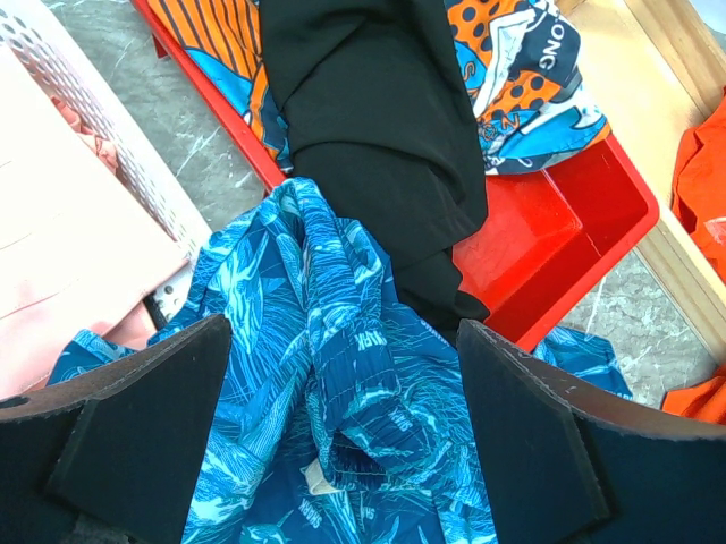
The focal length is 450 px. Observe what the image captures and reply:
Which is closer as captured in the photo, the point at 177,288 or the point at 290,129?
the point at 290,129

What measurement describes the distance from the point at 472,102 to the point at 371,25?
5.22 inches

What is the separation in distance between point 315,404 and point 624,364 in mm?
369

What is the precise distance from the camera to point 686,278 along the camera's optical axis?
1.531 feet

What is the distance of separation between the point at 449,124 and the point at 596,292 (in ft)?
0.816

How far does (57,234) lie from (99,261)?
30 mm

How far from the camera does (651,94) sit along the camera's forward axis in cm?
53.3

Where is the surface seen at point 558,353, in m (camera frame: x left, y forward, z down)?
(-0.172, 0.385, 0.068)

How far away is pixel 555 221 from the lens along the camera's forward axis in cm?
46.1

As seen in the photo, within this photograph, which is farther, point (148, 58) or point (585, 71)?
point (585, 71)

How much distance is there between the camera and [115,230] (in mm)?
295

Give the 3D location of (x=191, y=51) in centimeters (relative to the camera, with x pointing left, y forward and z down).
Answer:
(11.1, 28.7, -14.6)

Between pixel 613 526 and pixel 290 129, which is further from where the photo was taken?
pixel 290 129

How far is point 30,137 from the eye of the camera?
0.278 m

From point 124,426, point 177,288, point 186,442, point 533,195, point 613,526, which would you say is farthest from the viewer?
point 533,195

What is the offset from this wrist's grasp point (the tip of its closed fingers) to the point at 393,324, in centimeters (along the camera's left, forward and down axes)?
(-2.7, 14.5, 1.5)

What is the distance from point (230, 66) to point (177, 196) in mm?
106

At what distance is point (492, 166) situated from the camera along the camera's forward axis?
43.2 cm

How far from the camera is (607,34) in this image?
1.723ft

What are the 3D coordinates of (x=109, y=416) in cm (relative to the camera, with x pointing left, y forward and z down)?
(4.5, 7.9, 2.5)

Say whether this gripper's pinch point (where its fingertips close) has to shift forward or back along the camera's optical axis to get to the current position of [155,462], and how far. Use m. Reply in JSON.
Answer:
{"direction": "back", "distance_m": 0.053}

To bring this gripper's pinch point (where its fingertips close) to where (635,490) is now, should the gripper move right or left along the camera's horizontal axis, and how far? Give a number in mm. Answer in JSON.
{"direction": "right", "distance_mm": 41}

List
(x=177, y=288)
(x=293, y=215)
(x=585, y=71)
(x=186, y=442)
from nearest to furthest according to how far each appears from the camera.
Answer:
(x=186, y=442) → (x=293, y=215) → (x=177, y=288) → (x=585, y=71)

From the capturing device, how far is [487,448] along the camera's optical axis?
0.115 metres

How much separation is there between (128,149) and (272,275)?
127 millimetres

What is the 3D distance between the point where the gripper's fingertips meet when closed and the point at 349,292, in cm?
7.7

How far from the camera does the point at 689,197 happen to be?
1.688ft
